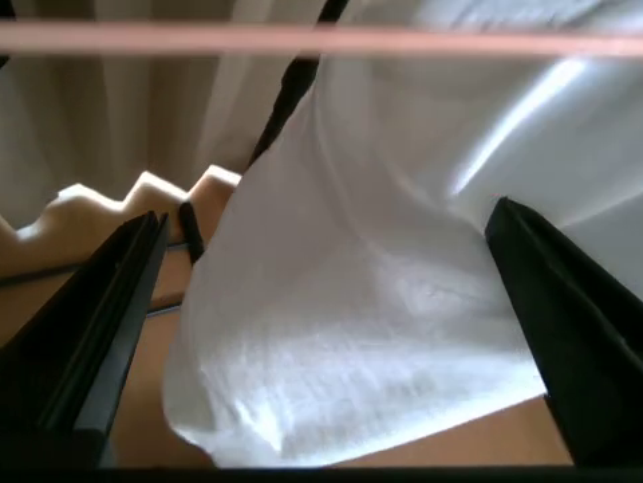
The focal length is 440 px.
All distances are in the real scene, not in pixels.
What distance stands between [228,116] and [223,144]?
0.119 meters

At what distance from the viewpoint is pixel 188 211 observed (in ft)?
3.958

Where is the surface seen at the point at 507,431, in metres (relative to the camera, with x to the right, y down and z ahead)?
(0.561, 0.577, 1.347)

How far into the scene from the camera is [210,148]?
41.04 inches

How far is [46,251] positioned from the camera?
107.8 cm

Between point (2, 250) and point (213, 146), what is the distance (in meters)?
0.599

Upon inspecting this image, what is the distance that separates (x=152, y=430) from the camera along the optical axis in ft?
3.211

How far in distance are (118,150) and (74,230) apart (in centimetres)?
33.2

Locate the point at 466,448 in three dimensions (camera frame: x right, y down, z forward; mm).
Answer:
(419, 600, 1277)

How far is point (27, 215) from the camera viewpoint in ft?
3.517

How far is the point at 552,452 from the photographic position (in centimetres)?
135.9

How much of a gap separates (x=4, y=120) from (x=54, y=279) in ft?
1.463

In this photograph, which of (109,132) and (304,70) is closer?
(304,70)

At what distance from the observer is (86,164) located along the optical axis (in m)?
0.963

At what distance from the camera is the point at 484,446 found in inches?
51.17

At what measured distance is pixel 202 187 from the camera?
125.0 cm

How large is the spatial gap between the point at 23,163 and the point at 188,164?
36.3cm

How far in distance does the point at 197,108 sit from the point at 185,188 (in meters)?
0.367

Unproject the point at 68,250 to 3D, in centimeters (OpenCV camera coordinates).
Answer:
(-67.2, 2.2, 110.4)
